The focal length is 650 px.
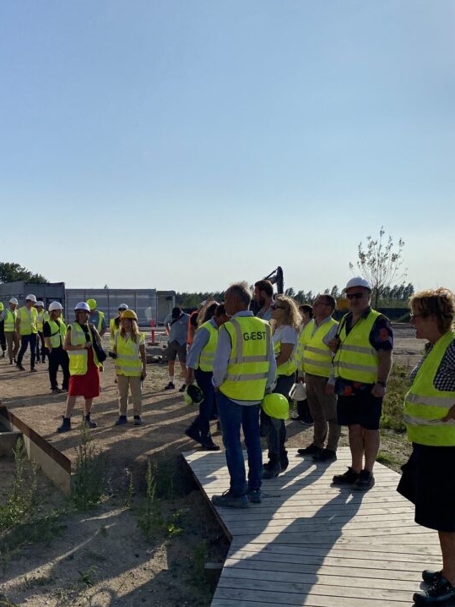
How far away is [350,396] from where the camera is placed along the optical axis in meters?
5.57

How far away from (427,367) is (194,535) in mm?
3103

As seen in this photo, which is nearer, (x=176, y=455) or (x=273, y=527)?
(x=273, y=527)

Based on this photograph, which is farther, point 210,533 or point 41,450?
point 41,450

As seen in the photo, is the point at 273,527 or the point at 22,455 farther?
the point at 22,455

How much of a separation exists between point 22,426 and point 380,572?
5.69 meters

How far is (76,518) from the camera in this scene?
19.6 feet

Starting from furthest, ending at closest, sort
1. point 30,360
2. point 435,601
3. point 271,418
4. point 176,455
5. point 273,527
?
point 30,360, point 176,455, point 271,418, point 273,527, point 435,601

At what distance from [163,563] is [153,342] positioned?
1965cm

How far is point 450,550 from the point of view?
11.6 ft

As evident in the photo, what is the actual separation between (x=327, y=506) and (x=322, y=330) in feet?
6.19

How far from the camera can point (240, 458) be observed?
5217mm

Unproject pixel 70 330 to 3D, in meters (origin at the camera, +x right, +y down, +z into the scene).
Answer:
(-2.17, 0.37, 8.94)

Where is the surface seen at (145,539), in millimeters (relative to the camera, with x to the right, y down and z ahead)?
(-714, 2064, 5551)

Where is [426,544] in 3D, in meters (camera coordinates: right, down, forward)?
(1.42, 1.71, 4.62)

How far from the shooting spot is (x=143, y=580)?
4792 millimetres

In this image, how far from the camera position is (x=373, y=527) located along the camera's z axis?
4921 millimetres

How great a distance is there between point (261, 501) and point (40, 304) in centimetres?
1275

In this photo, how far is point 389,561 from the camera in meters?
4.28

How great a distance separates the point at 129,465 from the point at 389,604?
4211 mm

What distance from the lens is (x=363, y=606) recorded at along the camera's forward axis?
363 centimetres

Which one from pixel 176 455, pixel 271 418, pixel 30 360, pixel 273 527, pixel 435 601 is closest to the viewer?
pixel 435 601

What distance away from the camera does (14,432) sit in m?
8.76
